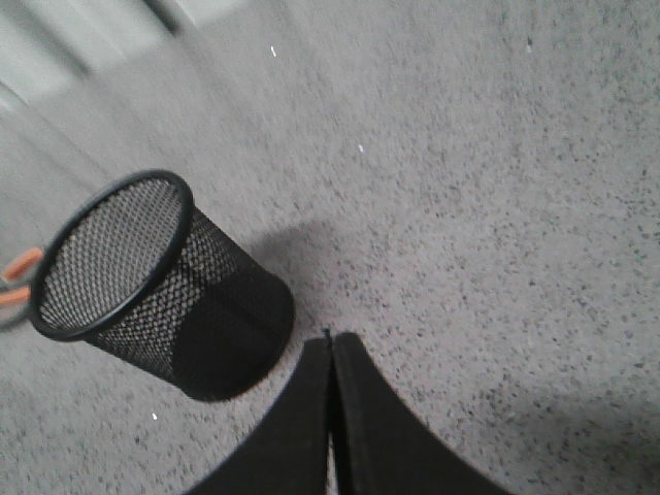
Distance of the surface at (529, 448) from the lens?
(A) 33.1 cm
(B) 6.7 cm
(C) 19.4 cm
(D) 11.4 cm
C

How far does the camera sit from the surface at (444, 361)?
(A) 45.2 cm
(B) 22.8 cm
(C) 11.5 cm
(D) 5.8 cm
B

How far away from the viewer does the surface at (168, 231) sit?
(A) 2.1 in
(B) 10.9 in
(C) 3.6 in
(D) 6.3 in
B

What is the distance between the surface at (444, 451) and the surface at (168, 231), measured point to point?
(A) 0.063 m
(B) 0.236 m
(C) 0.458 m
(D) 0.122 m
B

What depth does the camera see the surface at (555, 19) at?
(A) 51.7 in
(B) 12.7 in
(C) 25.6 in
B

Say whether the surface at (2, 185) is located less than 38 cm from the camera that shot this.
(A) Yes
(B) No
B

